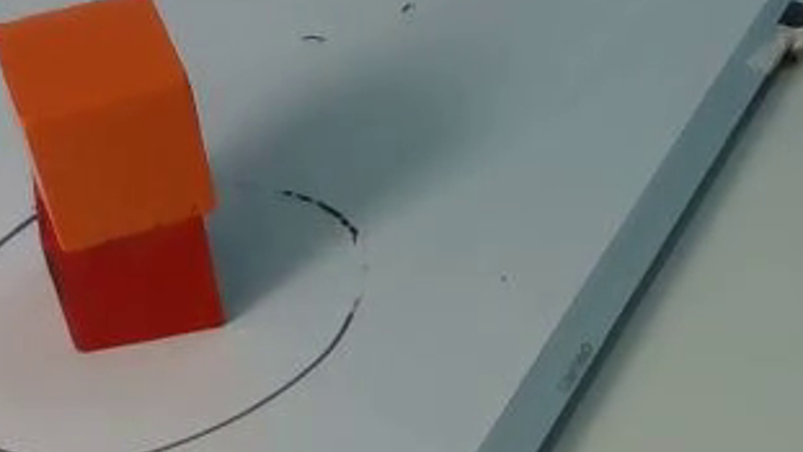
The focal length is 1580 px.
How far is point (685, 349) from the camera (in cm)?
53.1
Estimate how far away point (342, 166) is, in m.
0.585
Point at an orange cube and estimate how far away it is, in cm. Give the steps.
Position in the image: (91, 71)
Opposite edges: (74, 6), (139, 232)
Size in the image = √((139 - 74)² + (232 - 6)²) = 235 px
True size ≈ 6.9 cm
Depth = focal length · true size / size in the image = 1580 · 6.9 / 235 = 46.4 cm
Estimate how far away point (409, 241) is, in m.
0.559
